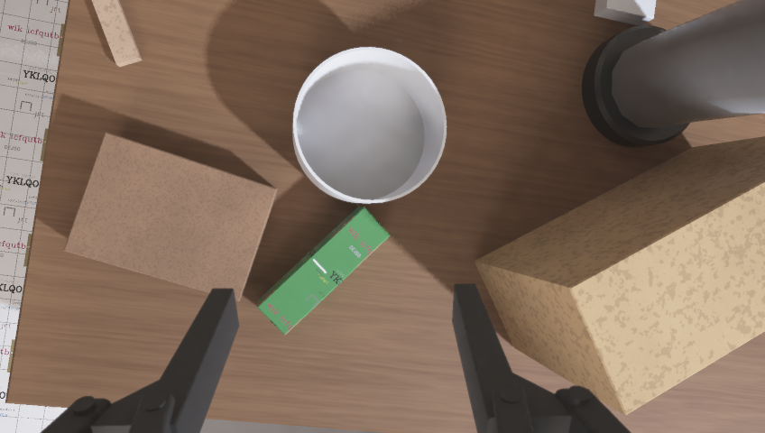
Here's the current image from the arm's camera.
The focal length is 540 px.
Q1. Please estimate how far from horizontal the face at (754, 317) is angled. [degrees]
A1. 0 degrees

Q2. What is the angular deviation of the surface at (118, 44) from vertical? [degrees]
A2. 90 degrees

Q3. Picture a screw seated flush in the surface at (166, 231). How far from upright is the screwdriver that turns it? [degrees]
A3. 0 degrees

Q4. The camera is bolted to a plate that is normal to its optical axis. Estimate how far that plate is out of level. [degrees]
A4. 10 degrees

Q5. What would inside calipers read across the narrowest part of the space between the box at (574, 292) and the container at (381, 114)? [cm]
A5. 7.6cm

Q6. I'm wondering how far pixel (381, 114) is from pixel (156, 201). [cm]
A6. 16.1cm

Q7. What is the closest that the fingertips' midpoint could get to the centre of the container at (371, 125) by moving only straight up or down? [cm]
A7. 8.9cm

